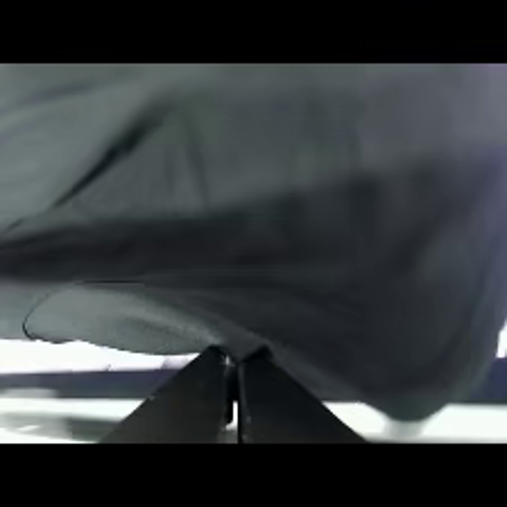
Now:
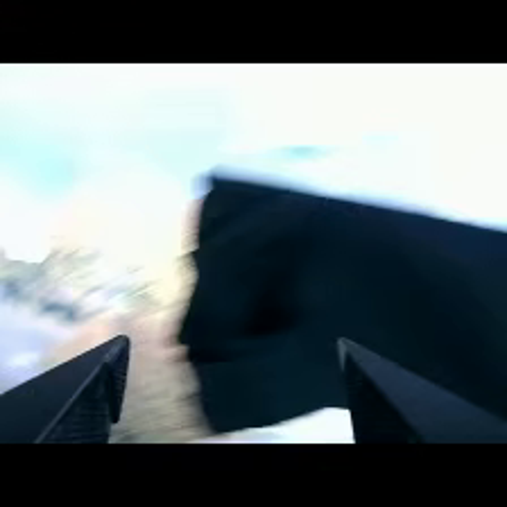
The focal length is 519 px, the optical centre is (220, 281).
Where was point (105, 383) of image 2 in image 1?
on the gripper
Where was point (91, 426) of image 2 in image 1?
on the gripper
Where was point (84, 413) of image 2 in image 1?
on the gripper
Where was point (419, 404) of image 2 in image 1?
on the gripper
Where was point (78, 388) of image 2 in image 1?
on the gripper
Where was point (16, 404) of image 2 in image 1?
on the gripper
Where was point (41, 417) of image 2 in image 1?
on the gripper
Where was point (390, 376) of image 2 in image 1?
on the gripper
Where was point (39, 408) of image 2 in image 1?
on the gripper
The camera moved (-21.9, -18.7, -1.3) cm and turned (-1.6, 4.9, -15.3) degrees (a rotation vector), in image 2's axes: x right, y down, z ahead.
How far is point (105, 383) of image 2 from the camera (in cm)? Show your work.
In image 1: it moves with the camera, so can't triangulate
Depth ≈ 14.3 cm
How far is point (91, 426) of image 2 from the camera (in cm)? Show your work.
In image 1: it moves with the camera, so can't triangulate
Depth ≈ 13.6 cm
